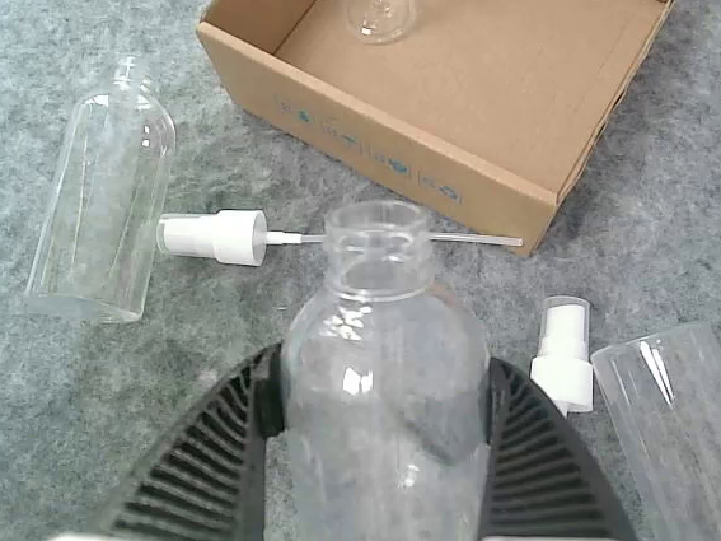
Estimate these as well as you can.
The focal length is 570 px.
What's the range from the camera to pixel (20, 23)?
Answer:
316 millimetres
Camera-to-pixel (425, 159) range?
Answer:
214 millimetres
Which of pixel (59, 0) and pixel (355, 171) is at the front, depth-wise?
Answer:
pixel (355, 171)
